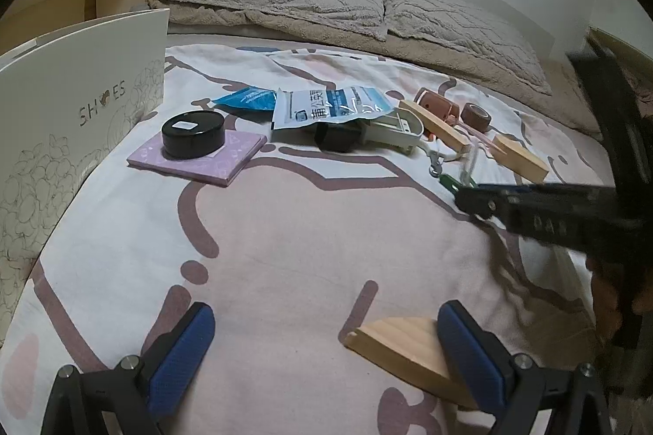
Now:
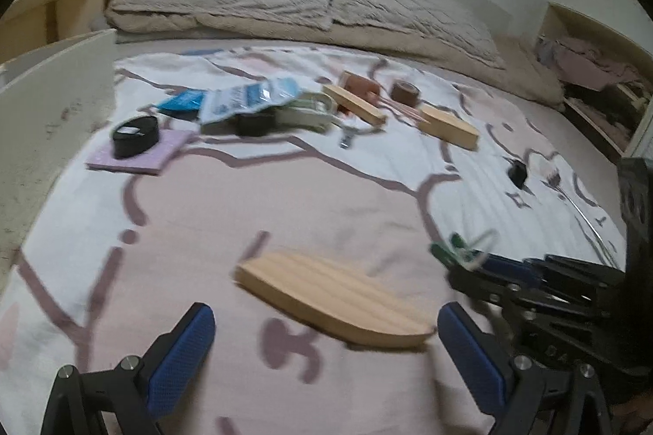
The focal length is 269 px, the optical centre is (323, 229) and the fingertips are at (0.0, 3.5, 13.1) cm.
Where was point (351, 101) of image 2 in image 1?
[434, 122]
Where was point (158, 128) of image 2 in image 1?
[223, 127]
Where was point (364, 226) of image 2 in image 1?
[469, 277]
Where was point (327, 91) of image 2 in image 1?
[408, 108]
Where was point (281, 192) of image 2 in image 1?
[384, 228]
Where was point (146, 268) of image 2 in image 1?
[224, 320]
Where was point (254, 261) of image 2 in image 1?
[372, 324]
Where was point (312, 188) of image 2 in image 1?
[416, 226]
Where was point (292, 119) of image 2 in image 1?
[380, 137]
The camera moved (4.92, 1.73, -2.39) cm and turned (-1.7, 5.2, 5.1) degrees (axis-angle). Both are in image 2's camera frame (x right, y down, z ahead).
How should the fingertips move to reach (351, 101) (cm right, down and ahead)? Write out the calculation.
Same point in image 1: (434, 122)
Lens distortion: too large to triangulate
Depth by eye ≈ 27.2 cm
Right of the camera ≈ 3.1 cm
Down from the camera ≈ -14.1 cm
Offset = (right, down, depth) - fingertips = (3.1, -14.1, 27.2) - (0.0, 3.5, 13.1) = (3.1, -17.6, 14.1) cm
Would closing now pinch that exact spot? no
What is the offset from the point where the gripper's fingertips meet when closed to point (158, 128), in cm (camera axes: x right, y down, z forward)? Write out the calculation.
Same point in image 1: (223, 127)
Lens distortion: too large to triangulate
Depth by eye ≈ 19.1 cm
Right of the camera ≈ -14.5 cm
Down from the camera ≈ -8.8 cm
Offset = (right, down, depth) - fingertips = (-14.5, -8.8, 19.1) - (0.0, 3.5, 13.1) = (-14.5, -12.3, 6.0) cm
Would closing now pinch that exact spot? no
